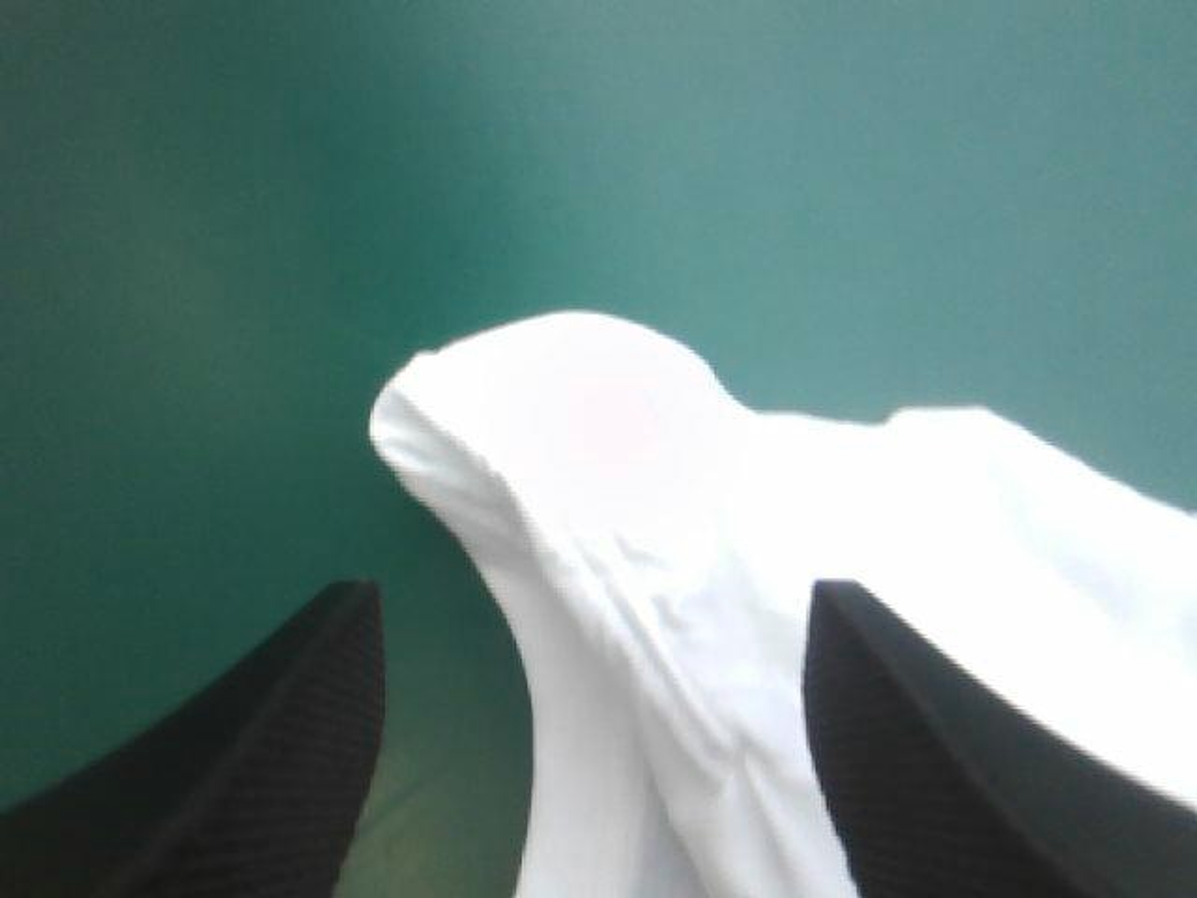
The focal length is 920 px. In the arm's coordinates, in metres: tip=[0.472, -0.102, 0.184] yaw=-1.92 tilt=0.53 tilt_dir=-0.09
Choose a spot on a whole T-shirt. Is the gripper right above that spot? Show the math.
Whole T-shirt: pixel (649, 524)
Spot straight below the gripper: (657, 601)
Error right in the image: about -0.002 m
Error up in the image: about 0.017 m
Image right, in the arm's axes = (cos(yaw), sin(yaw)) = (cos(-1.92), sin(-1.92)) = (-0.342, -0.940)
Image up, in the arm's axes = (-sin(yaw), cos(yaw)) = (0.940, -0.342)
Move = error right * image right + error up * image up = -0.002 * (-0.342, -0.940) + 0.017 * (0.940, -0.342) = (0.017, -0.004) m
Goal = tip + move = (0.472, -0.102) + (0.017, -0.004) = (0.489, -0.106) m
Length of the move = sqrt(0.017^2 + (-0.004)^2) = 0.017 m
Lined up (within 0.02 m)? 0.017 < 0.02, so yes
